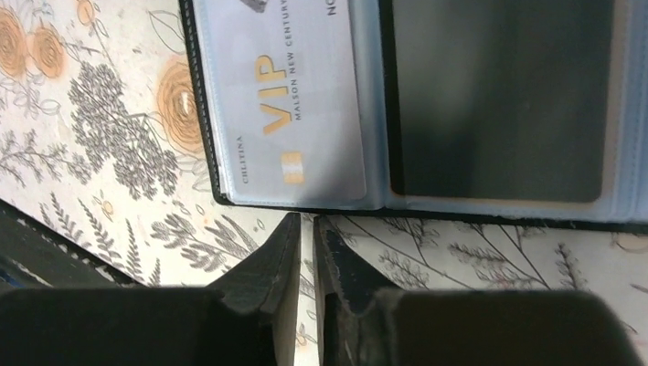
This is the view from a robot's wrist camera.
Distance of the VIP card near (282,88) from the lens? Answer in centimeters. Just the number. 13.0
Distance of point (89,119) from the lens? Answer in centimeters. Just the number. 20.4
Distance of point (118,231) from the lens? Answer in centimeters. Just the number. 21.7
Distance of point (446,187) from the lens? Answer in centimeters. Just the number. 11.7
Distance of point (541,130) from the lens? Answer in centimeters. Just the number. 10.1
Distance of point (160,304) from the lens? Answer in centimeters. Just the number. 3.4
